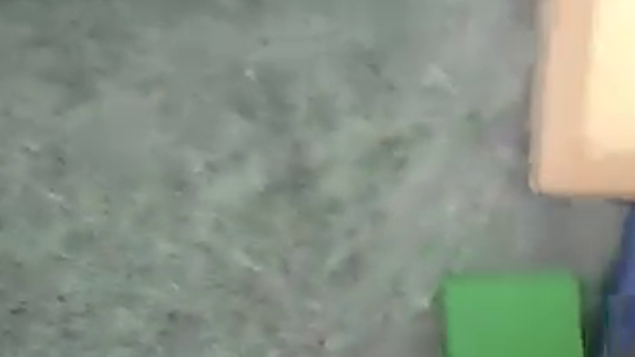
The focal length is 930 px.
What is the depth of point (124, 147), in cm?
21.9
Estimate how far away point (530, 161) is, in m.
0.23
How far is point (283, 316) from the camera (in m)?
0.24
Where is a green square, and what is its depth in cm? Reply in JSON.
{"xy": [512, 327], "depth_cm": 23.7}
